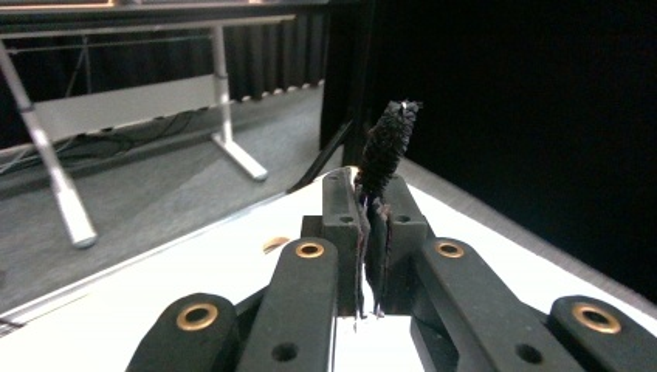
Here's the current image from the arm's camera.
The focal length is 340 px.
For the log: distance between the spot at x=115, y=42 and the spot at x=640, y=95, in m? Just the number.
1.9
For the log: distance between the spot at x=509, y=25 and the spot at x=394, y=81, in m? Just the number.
0.5
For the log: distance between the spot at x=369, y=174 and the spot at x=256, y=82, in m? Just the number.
2.4
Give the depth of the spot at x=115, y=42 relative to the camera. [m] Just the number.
1.5
